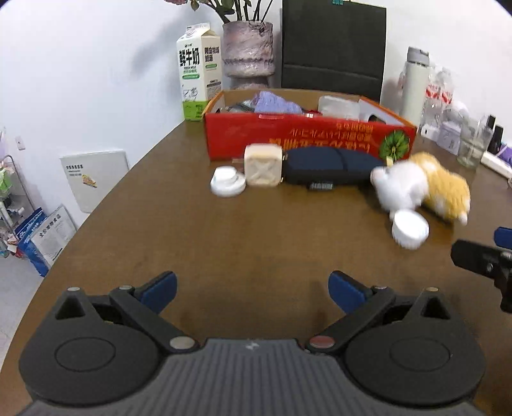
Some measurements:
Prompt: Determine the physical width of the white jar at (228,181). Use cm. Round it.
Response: 4 centimetres.

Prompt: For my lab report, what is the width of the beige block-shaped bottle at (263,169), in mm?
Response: 43 millimetres.

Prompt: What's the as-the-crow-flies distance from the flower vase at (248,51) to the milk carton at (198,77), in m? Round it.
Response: 0.14 metres.

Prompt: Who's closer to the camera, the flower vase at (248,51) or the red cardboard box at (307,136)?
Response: The red cardboard box.

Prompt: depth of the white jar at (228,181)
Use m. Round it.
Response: 0.26 metres.

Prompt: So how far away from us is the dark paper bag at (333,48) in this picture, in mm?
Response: 443 millimetres.

